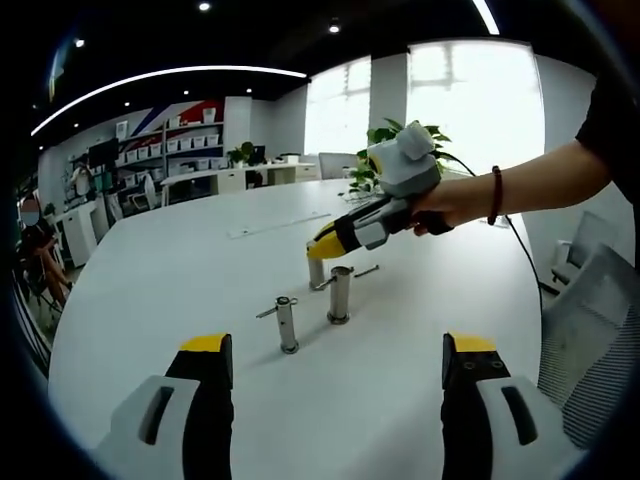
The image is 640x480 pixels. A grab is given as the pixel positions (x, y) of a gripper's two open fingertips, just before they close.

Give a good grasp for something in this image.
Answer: [[251, 353], [300, 307]]

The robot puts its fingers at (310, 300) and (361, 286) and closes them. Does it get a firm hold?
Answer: Yes

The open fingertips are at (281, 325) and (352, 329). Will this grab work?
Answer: No

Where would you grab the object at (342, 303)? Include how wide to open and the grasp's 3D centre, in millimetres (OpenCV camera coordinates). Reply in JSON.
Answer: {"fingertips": [[307, 298], [365, 288]], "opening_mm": 68, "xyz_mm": [6, 54, 224]}

